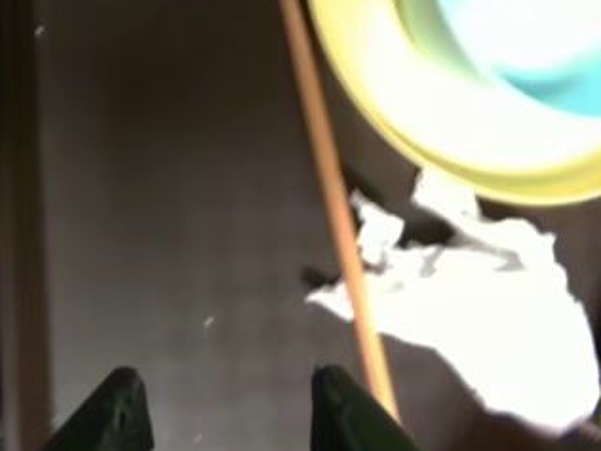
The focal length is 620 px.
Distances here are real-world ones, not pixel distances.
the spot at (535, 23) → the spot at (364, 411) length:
19.4 cm
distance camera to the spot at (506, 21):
23.3 cm
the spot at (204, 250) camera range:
22.8 cm
